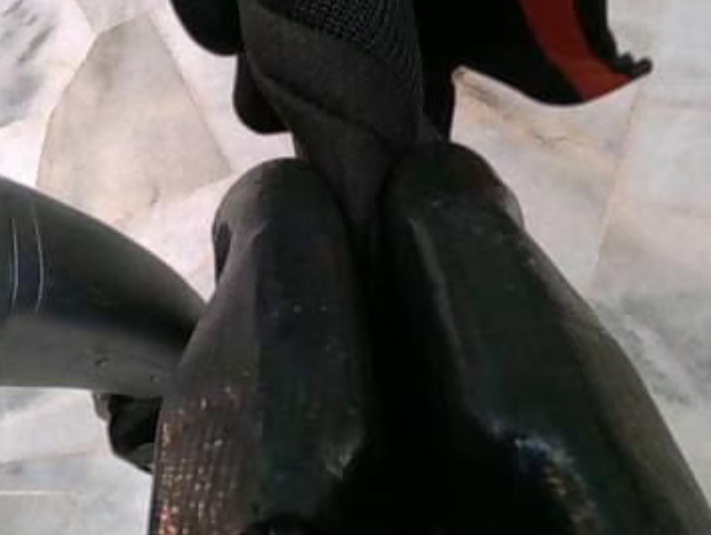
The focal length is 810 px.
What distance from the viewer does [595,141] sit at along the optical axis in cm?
88.1

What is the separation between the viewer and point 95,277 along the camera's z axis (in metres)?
0.354

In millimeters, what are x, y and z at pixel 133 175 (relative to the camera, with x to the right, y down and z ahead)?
(-261, -108, 924)

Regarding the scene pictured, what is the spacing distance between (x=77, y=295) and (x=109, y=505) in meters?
0.535

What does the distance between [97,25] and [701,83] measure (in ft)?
2.436

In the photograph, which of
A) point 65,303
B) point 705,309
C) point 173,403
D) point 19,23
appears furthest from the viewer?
point 19,23

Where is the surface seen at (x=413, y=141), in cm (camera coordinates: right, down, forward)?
(0.6, -1.4, 9.0)

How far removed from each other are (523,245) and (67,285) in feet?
0.980

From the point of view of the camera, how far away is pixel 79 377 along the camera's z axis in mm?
374

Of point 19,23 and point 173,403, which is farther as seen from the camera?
point 19,23

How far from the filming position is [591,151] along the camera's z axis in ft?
2.881

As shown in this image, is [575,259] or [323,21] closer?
[323,21]

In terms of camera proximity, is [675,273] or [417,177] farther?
[675,273]

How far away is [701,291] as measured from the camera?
2.587ft

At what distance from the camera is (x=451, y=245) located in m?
0.070

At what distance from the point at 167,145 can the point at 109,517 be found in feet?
1.380

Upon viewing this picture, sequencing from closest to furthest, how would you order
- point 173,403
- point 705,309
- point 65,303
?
point 173,403, point 65,303, point 705,309

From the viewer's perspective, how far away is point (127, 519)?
31.28 inches

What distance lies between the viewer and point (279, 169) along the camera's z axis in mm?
85

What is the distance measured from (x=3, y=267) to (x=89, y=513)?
57.2 cm

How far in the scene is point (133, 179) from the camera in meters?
0.921

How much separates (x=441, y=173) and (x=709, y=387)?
75.0 cm

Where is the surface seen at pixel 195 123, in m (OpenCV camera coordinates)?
(-0.191, -0.172, 0.942)
